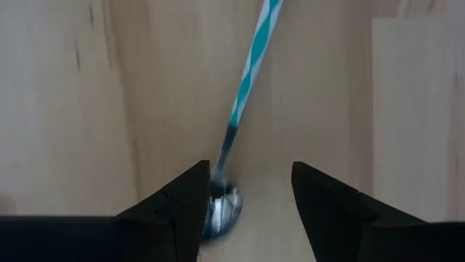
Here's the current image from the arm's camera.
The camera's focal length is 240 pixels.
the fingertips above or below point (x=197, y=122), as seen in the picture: Below.
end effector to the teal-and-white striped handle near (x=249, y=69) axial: 1.0 inches.
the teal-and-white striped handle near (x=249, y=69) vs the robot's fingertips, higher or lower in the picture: Higher.
